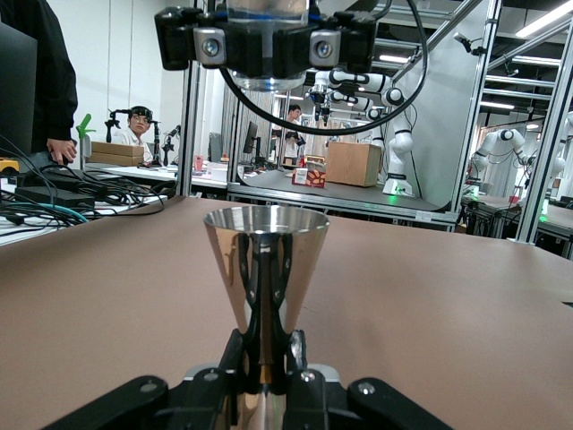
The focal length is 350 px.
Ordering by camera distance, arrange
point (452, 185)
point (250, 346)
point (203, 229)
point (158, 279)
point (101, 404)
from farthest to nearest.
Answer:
point (452, 185)
point (203, 229)
point (158, 279)
point (250, 346)
point (101, 404)

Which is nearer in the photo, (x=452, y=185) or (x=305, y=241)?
(x=305, y=241)

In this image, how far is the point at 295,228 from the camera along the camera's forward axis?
0.142 meters

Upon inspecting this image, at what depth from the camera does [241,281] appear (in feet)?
0.374

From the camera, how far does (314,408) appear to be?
9.5 centimetres

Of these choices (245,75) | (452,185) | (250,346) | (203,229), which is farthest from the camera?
(452,185)

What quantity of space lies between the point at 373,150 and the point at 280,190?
1.165 metres

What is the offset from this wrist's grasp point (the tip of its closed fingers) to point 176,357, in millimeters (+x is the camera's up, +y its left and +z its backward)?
(-66, 93, -153)

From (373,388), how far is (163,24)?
0.245m

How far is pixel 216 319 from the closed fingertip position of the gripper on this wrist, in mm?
249

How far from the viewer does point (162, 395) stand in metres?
0.109

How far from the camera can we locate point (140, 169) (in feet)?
7.020

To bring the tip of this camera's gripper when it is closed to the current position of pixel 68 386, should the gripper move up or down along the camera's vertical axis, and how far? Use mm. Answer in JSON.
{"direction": "down", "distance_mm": 67}

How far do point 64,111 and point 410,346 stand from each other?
1383 millimetres

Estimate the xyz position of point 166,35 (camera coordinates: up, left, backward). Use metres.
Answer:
(0.123, 0.083, -0.232)

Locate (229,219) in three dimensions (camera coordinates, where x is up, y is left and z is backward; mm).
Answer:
(-1, 24, -139)

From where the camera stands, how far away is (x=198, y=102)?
1.201 meters

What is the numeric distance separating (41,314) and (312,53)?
1.212 feet

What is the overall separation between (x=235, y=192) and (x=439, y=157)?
128.1 cm

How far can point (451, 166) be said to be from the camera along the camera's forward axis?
6.349 ft

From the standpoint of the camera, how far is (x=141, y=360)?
0.306 m

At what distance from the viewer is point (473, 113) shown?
1.704 meters

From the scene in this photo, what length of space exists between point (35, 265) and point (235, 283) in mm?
502

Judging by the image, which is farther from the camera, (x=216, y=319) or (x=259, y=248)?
(x=216, y=319)

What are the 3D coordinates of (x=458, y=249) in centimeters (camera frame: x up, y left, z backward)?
(-8.4, -46.1, -93.9)

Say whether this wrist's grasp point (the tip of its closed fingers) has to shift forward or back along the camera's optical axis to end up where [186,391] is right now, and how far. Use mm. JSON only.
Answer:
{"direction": "back", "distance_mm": 52}

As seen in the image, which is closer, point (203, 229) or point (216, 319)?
point (216, 319)
